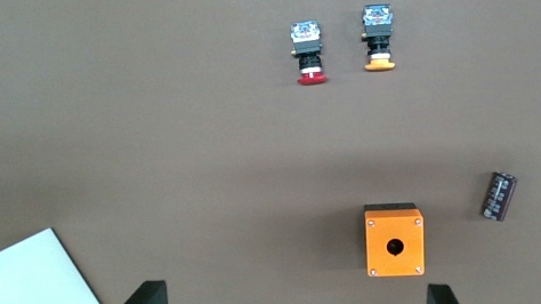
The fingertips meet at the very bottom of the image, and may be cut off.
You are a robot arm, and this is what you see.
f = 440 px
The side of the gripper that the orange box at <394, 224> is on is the right.
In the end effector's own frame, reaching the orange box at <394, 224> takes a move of 9.5 cm right, 9.9 cm down and 38.3 cm forward.
